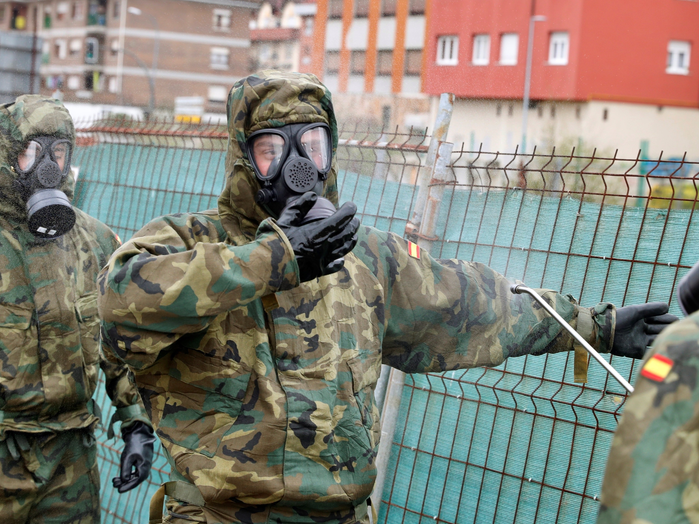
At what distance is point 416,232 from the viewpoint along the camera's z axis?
151 inches

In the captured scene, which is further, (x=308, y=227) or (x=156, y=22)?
(x=156, y=22)

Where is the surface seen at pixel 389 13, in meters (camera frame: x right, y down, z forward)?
(2.08, -12.88, 44.10)

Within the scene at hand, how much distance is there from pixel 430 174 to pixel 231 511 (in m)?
1.82

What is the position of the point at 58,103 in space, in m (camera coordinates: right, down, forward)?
(-1.44, -0.79, 4.25)

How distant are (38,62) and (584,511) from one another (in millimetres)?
26824

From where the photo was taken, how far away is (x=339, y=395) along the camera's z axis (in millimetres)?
2699

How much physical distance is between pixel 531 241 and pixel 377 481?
1.29 metres

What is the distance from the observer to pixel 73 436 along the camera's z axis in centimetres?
401

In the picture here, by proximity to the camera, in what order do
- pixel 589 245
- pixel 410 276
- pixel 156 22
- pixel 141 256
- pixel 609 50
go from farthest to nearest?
1. pixel 156 22
2. pixel 609 50
3. pixel 589 245
4. pixel 410 276
5. pixel 141 256

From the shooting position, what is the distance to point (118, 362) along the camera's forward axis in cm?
320

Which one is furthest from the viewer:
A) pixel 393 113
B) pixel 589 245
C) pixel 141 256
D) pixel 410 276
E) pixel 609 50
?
pixel 393 113

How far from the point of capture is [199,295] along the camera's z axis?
2384 mm

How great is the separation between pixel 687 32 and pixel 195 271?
35.3 meters

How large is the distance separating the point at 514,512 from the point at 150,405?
1682 millimetres

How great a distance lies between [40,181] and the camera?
3.99 meters

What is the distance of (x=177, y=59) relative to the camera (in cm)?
6644

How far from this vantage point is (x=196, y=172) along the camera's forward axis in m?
5.43

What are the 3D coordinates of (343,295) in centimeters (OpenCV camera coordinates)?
(-2, 11, 281)

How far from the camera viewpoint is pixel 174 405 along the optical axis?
2663 millimetres

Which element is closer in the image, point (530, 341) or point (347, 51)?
point (530, 341)

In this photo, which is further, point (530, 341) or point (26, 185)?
point (26, 185)

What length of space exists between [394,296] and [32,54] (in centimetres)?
2532
